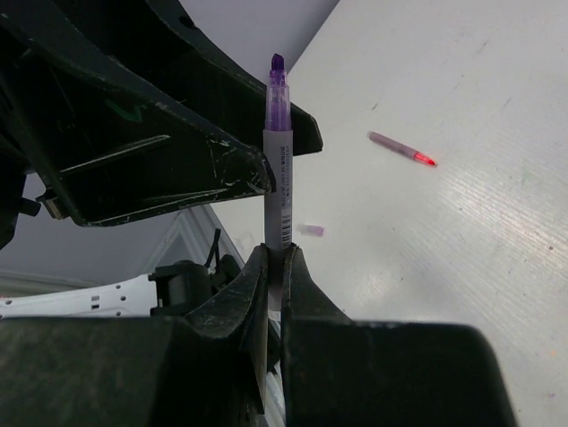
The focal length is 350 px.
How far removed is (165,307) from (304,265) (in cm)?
34.3

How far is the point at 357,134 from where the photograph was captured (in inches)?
19.42

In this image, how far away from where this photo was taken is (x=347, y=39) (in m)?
0.563

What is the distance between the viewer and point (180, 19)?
149mm

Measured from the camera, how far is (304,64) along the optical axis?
2.030 feet

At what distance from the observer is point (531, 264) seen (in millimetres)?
315

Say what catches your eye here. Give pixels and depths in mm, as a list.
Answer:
- purple pen (277, 169): 128 mm

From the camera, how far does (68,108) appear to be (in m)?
0.129

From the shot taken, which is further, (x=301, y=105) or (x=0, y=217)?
(x=301, y=105)

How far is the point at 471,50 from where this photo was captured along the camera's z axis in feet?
1.357

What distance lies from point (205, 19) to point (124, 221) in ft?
1.678

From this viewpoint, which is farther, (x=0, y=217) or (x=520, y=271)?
(x=520, y=271)

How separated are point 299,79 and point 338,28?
10.4 cm

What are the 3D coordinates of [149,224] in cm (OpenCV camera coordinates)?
(-27.5, 2.3, 72.4)

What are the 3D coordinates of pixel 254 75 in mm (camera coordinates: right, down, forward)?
(-53, -250, 638)

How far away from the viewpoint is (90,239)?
0.681 meters

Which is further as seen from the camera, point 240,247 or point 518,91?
point 240,247

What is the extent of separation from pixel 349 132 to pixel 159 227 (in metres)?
0.451
